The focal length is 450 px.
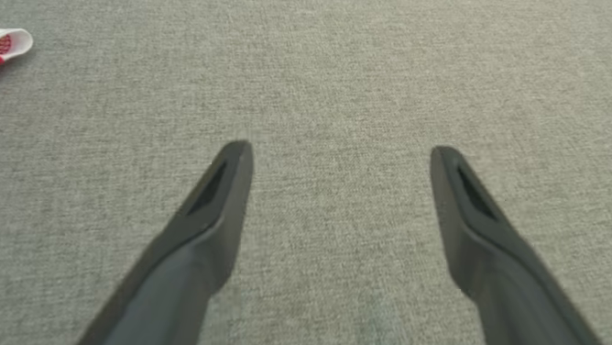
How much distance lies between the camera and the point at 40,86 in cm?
18.3

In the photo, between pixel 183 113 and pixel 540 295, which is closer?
pixel 540 295

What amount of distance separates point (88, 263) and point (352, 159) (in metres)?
0.10

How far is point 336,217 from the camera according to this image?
6.27 inches

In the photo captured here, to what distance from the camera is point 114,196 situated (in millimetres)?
156

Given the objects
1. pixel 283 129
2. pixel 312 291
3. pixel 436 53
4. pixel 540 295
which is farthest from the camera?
pixel 436 53

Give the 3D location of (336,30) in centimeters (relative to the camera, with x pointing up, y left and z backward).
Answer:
(7.5, -1.6, -22.8)

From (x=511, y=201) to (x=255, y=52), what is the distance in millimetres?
130

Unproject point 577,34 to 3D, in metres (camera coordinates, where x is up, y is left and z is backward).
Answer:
(0.082, -0.163, -0.252)

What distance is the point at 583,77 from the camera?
225 millimetres

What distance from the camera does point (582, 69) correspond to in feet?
0.76

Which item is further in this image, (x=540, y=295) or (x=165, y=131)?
(x=165, y=131)

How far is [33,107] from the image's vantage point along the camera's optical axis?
17.6 centimetres

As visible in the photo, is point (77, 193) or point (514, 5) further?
point (514, 5)

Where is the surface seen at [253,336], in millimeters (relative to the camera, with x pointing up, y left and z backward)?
(-47, 15, -134)

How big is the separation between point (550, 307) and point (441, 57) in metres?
0.18

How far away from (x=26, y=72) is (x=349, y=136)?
13.8 cm

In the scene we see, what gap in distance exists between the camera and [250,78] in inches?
7.77

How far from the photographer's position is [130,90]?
186mm

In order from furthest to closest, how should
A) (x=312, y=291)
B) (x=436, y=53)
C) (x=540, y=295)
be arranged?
(x=436, y=53), (x=312, y=291), (x=540, y=295)

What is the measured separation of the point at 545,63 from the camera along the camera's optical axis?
0.749ft

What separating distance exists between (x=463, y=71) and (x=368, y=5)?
0.228 feet

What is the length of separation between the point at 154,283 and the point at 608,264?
0.16 m
